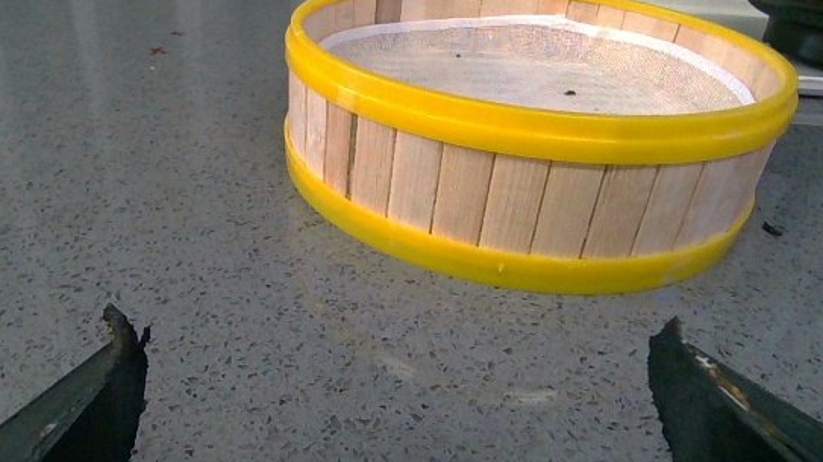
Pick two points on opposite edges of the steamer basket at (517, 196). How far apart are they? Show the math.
Actual size ~ 18.3 cm
Opposite edges: (290, 101), (761, 171)
Apparent size = sqrt((761 - 290)**2 + (171 - 101)**2) = 476 px
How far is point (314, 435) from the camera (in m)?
0.163
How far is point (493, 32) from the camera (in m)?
0.376
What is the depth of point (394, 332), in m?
0.198
